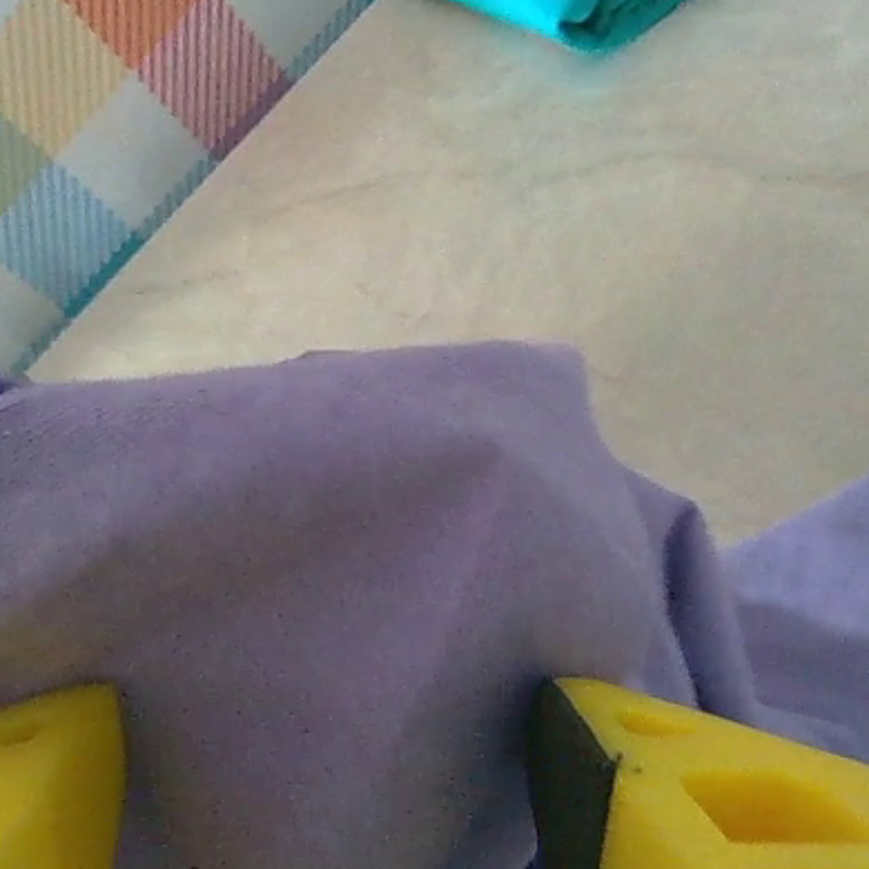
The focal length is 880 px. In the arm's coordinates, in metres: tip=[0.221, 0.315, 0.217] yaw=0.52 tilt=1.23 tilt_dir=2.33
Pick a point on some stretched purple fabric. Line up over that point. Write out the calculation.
Stretched purple fabric: at (326, 562)
Where the gripper would land: (326, 727)
Error right in the image ≈ 0.008 m
Error up in the image ≈ 0.013 m
Image right, in the arm's axes = (cos(yaw), sin(yaw)) = (cos(0.52), sin(0.52)) = (0.868, 0.497)
Image up, in the arm's axes = (-sin(yaw), cos(yaw)) = (-0.497, 0.868)
Move = error right * image right + error up * image up = 0.008 * (0.868, 0.497) + 0.013 * (-0.497, 0.868) = (0.000, 0.015) m
Target = tip + move = (0.221, 0.315) + (0.000, 0.015) = (0.221, 0.330) m
Distance to move = sqrt(0.000^2 + 0.015^2) = 0.015 m
Already lined up (within 0.02 m)? 0.015 < 0.02, so yes
